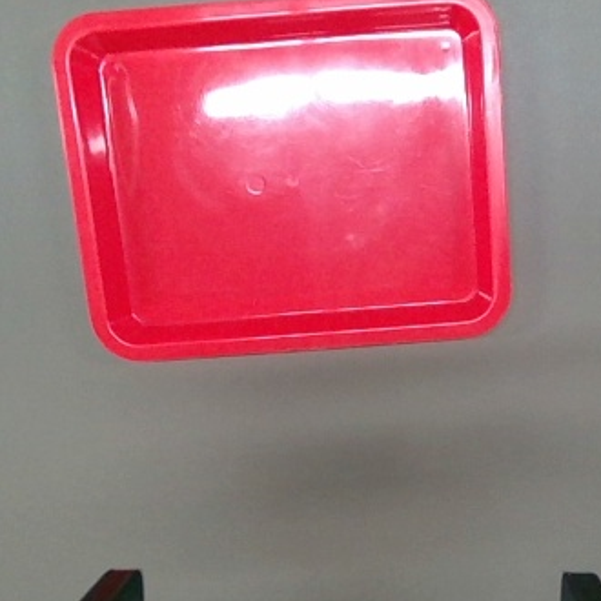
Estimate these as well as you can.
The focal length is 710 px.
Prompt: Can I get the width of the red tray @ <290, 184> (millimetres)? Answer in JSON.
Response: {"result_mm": 330}

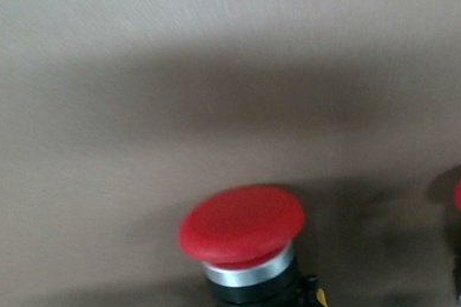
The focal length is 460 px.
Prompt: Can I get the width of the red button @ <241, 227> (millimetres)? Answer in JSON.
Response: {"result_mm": 37}

